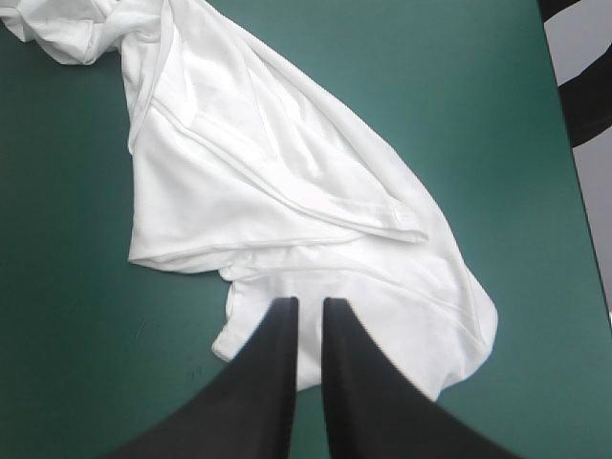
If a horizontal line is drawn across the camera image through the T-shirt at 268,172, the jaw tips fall below it.
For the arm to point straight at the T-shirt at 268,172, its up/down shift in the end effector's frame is 4.5 cm down.
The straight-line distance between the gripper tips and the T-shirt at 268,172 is 30.0 cm.
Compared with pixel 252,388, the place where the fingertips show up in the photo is higher.
